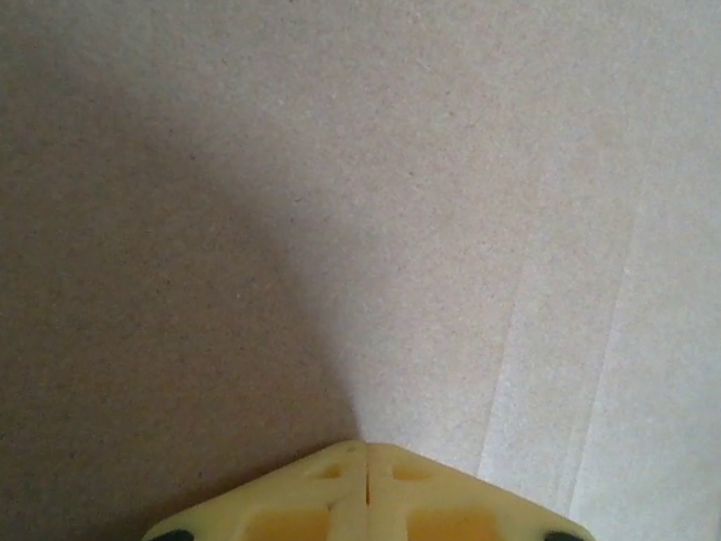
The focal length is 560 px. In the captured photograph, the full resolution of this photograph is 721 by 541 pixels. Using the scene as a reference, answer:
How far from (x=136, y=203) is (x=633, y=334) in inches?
5.73

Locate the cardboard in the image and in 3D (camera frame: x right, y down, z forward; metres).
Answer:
[327, 178], at (-0.005, -0.014, 0.084)

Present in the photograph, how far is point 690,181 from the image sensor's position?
0.559ft

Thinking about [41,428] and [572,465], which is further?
[572,465]

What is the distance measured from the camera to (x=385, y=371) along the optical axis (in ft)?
0.326

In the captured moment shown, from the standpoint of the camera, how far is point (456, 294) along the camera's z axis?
0.108m

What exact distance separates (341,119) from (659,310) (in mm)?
133

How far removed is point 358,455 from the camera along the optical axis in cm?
8.5

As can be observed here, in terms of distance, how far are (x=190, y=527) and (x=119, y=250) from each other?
3.4 centimetres

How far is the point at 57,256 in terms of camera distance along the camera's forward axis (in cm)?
6.3

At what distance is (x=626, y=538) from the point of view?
0.607ft

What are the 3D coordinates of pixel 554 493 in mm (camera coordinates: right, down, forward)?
(51, 59, 149)

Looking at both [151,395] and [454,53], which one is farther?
[454,53]

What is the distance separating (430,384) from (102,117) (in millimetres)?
73

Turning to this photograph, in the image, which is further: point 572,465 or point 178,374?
point 572,465

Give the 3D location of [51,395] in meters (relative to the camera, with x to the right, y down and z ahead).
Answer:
(-0.036, 0.015, 0.066)

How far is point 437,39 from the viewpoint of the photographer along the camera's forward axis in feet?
0.307

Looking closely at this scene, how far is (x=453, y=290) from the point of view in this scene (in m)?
0.107
